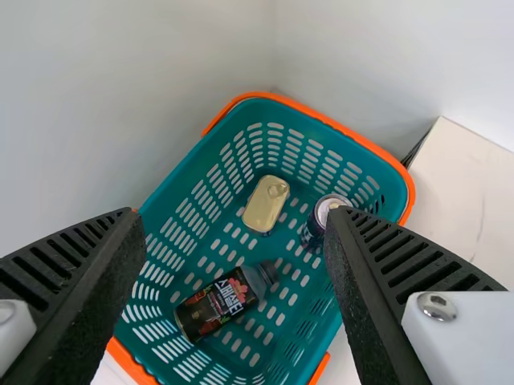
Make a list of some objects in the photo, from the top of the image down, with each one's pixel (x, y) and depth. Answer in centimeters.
- gold sardine tin: [263, 209], 52.9 cm
- teal plastic basket: [194, 229], 49.9 cm
- plastic bottle: [229, 296], 45.7 cm

